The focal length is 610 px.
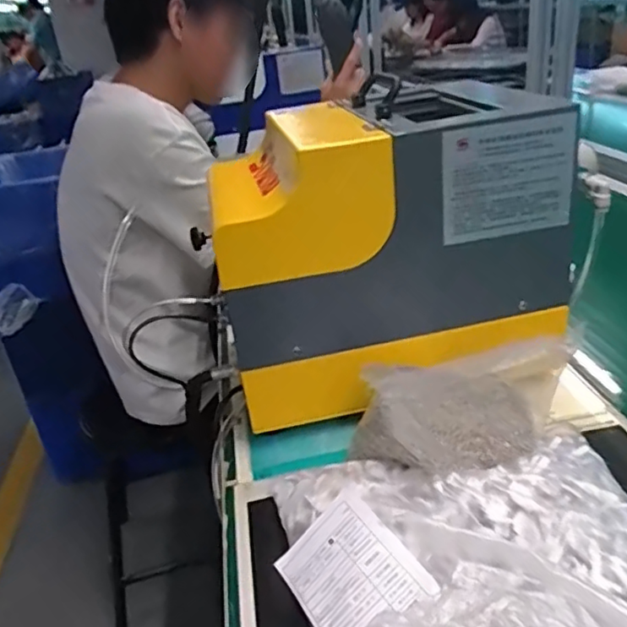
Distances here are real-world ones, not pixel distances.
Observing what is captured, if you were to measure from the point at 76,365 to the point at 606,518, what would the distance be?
1237mm

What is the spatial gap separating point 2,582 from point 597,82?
2597 mm

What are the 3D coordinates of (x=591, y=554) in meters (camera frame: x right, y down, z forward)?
(0.191, 0.166, 0.419)

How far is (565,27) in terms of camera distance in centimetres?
154.1

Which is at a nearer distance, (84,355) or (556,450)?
(556,450)

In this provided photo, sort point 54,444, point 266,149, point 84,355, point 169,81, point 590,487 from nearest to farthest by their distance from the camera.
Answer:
point 590,487
point 266,149
point 169,81
point 84,355
point 54,444

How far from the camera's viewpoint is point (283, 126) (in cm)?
66.1

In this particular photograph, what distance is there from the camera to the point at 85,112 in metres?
0.965

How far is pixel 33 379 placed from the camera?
151.6 centimetres

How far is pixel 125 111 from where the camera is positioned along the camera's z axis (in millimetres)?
950

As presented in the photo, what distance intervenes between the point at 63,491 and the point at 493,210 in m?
1.396

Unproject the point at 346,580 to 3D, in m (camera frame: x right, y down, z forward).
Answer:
(0.022, 0.178, 0.407)

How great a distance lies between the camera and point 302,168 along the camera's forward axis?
0.528 meters

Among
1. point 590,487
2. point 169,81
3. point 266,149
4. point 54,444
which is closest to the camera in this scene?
point 590,487

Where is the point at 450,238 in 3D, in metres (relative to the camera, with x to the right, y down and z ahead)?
(0.124, -0.067, 0.551)

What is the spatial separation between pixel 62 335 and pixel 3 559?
0.598 metres

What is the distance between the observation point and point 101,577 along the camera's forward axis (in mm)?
1575

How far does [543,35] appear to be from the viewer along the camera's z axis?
155.9 cm

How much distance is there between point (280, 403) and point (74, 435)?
3.604 feet

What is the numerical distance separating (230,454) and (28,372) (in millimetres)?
1091

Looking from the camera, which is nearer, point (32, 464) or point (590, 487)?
point (590, 487)

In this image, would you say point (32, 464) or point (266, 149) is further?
point (32, 464)

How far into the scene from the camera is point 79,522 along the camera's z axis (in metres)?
1.563
